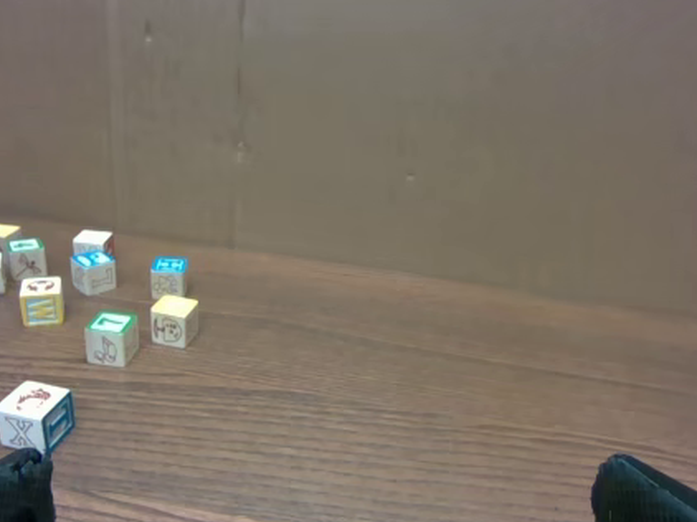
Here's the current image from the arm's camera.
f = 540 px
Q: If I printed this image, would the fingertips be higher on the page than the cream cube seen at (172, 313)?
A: no
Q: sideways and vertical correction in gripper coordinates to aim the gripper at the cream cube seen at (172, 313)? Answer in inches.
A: 5.4 in to the left / 5.1 in down
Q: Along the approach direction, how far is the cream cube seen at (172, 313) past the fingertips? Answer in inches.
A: 12.3 in
